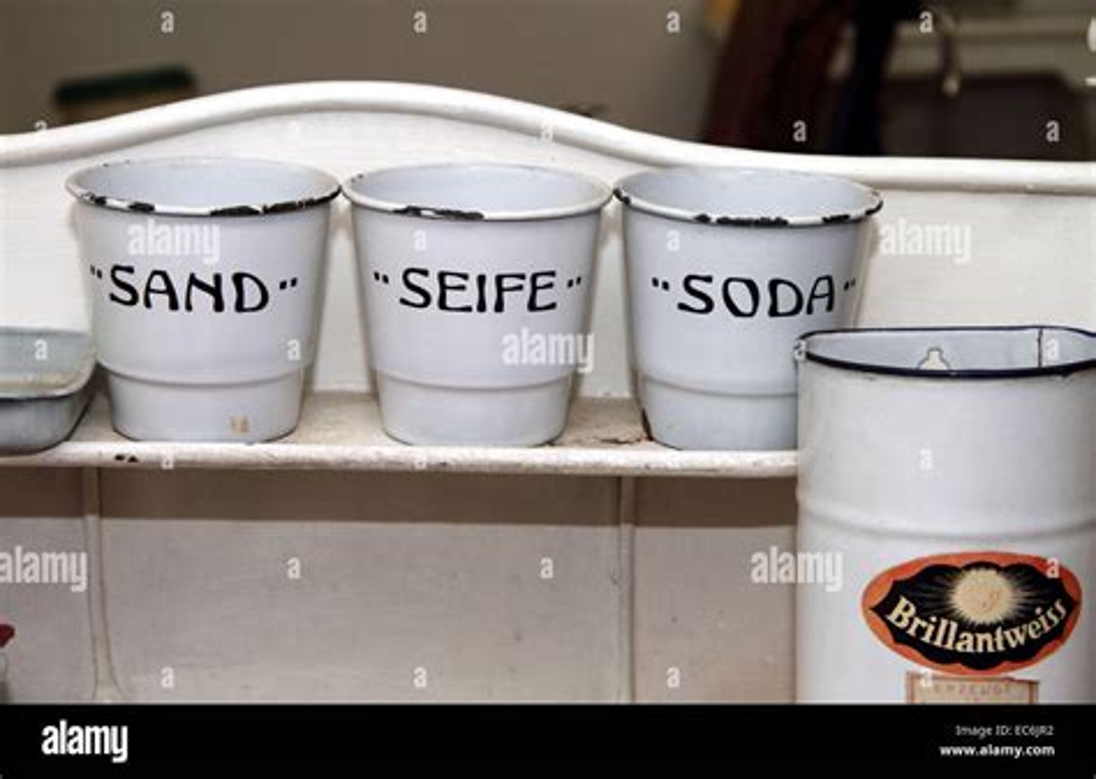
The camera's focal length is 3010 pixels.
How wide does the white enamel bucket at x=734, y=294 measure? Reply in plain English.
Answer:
My estimate is 11.3cm.
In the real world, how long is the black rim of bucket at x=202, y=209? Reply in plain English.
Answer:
Approximately 10.8cm.
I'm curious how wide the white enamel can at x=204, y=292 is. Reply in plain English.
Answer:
Close to 11.0cm.
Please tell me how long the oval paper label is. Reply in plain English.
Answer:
I'd put the oval paper label at 8.2cm.
